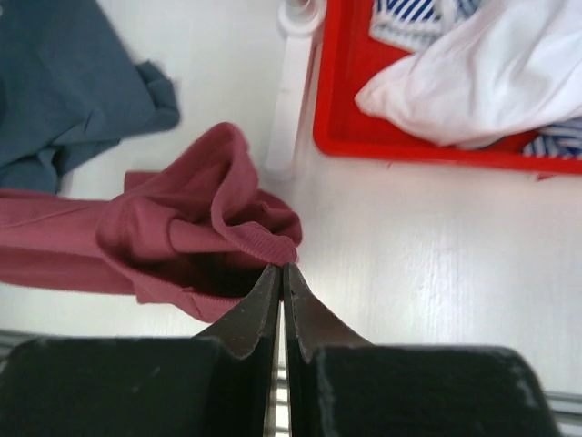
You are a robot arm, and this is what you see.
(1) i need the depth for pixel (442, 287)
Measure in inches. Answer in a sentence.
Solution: The depth of pixel (442, 287) is 14.5 inches.
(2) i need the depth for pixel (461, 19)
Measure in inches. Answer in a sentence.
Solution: The depth of pixel (461, 19) is 13.9 inches.
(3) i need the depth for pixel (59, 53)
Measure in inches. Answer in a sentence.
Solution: The depth of pixel (59, 53) is 16.8 inches.
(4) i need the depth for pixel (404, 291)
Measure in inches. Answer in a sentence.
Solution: The depth of pixel (404, 291) is 14.7 inches.
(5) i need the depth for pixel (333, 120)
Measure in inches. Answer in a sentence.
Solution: The depth of pixel (333, 120) is 14.6 inches.
